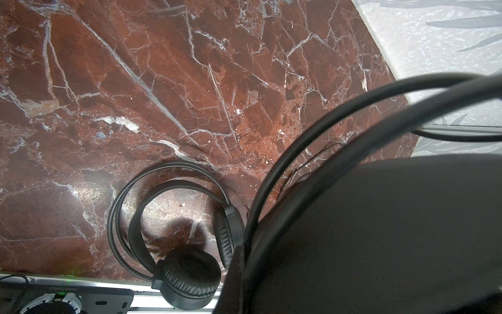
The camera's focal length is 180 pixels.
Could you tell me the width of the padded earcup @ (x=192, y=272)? Around 93 millimeters
